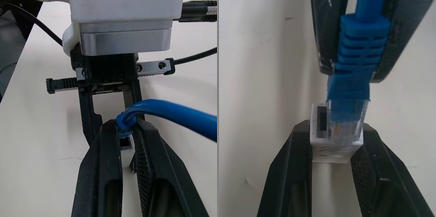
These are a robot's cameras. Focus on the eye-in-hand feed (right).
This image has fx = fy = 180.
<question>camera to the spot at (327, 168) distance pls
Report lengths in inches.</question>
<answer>3.7 inches</answer>
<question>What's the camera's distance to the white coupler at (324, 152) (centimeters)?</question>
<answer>7.7 centimeters</answer>
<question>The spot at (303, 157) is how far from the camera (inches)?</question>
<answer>2.5 inches</answer>
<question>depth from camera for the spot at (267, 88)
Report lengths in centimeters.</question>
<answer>10.9 centimeters</answer>
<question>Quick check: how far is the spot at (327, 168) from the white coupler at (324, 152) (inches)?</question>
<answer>0.8 inches</answer>
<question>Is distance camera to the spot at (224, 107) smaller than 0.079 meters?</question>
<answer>no</answer>
